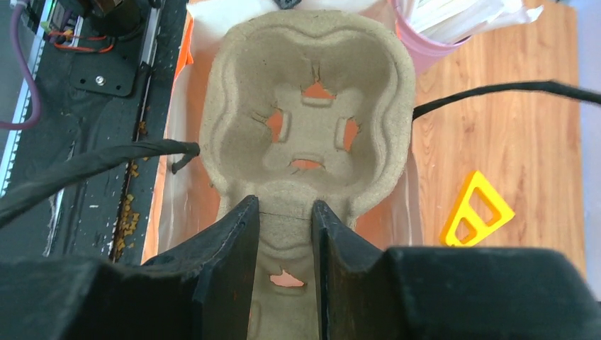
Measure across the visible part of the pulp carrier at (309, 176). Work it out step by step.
Actual size ≈ 9.4 cm
Edges: (203, 165), (394, 186)
Apparent size = √((394 − 203)² + (186 − 165)²) = 192 px
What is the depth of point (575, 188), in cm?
53.5
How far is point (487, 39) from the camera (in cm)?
53.5
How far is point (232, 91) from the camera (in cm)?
15.8
